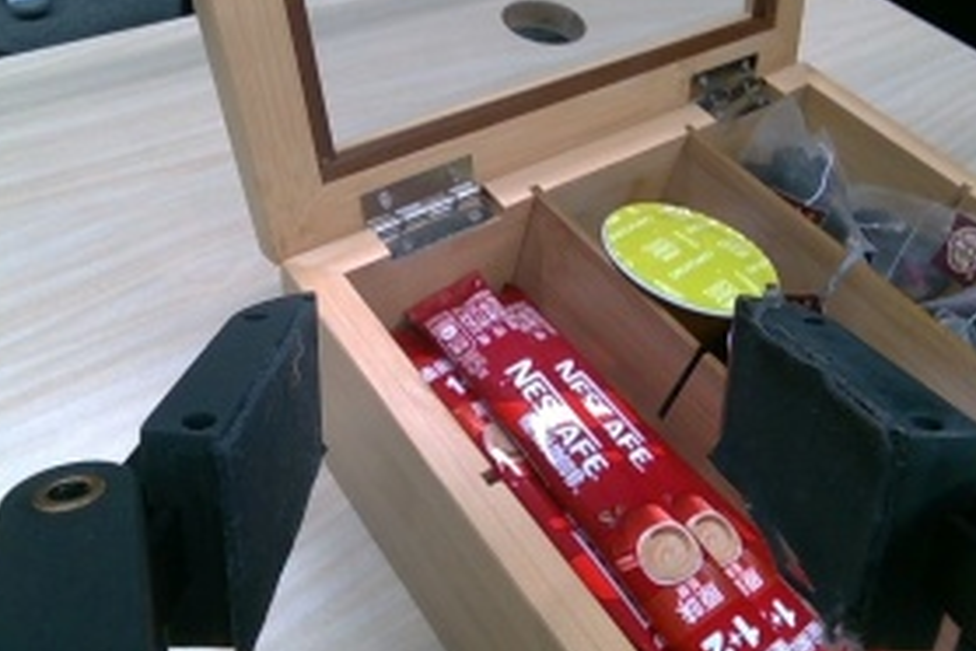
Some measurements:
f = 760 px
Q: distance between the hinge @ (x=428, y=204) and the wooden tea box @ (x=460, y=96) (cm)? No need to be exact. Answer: 3 centimeters
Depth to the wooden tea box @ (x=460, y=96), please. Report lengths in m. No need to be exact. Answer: 0.22 meters
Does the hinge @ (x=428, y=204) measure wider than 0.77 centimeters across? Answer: Yes
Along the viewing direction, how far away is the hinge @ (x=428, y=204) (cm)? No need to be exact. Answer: 22 centimeters
